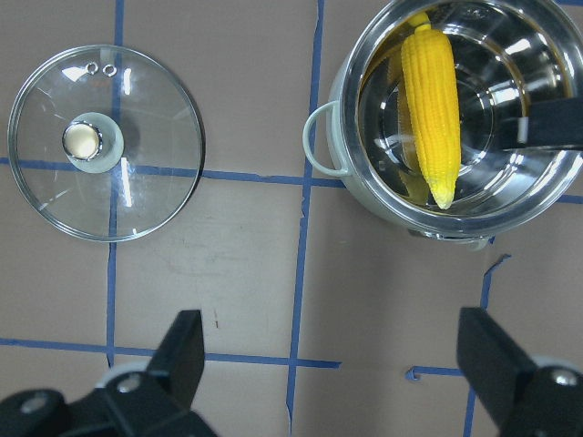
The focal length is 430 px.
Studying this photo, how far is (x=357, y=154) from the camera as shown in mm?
390

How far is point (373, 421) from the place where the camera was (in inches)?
21.95

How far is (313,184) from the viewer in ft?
1.727

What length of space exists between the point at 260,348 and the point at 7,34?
49.2 centimetres

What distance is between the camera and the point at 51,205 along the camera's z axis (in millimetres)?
527

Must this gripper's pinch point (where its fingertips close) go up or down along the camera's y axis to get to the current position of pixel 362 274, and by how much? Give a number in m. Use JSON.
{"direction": "down", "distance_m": 0.034}

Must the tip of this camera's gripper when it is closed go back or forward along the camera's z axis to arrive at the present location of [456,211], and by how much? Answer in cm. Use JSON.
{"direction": "forward", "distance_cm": 28.6}

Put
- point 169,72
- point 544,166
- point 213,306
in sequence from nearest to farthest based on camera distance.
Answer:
point 544,166 → point 169,72 → point 213,306

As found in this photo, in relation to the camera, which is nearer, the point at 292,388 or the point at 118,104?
the point at 118,104

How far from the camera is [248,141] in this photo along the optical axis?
20.52 inches

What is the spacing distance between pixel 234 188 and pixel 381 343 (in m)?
0.272

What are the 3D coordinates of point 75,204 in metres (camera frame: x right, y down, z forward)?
(-0.277, -0.016, 0.527)

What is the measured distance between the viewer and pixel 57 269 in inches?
21.11

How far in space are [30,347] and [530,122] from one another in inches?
25.54

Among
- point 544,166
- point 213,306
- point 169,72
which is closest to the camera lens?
point 544,166

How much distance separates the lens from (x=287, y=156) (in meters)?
0.523

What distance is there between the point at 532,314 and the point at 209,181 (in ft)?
1.451

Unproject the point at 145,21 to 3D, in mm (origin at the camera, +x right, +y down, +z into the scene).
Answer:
(-183, -233, 507)

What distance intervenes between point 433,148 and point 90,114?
0.378 meters

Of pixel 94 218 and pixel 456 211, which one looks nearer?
pixel 456 211

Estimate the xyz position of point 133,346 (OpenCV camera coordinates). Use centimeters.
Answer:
(-21.3, 16.6, 54.7)

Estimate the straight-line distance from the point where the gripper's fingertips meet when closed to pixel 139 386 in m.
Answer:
0.078

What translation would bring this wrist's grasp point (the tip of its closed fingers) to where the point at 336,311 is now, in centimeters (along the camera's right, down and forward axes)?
(3.6, 8.2, 38.4)

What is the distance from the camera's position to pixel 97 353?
1.797 ft

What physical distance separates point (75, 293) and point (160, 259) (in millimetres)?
119

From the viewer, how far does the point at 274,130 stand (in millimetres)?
520

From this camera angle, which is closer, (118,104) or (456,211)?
(456,211)
